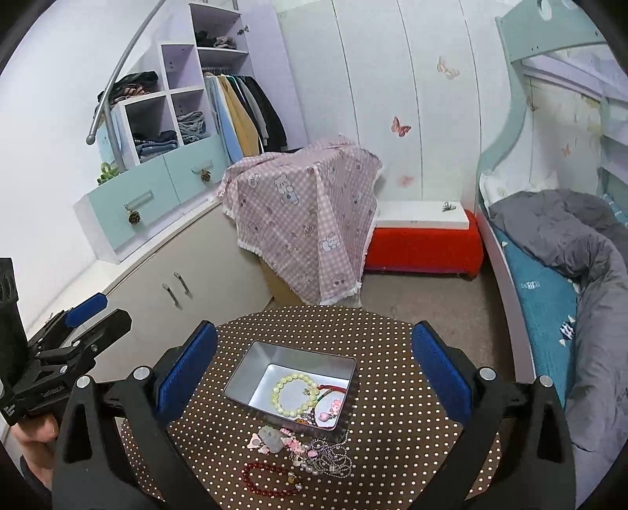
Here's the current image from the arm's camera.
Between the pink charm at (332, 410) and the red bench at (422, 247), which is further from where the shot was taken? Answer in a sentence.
When the red bench at (422, 247) and the pink charm at (332, 410) are compared by camera distance, the farther is the red bench.
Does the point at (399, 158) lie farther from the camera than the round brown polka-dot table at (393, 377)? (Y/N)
Y.
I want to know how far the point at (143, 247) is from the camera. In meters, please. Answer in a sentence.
The range from the camera to the point at (143, 247) is 0.753 meters.
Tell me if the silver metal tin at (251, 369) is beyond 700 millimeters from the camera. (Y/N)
N.
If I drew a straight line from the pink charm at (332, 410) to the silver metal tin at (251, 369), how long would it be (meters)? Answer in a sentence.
The segment joining the pink charm at (332, 410) and the silver metal tin at (251, 369) has a length of 0.121 meters.
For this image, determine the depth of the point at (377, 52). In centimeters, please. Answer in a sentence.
The camera is separated from the point at (377, 52) by 101.7 centimeters.
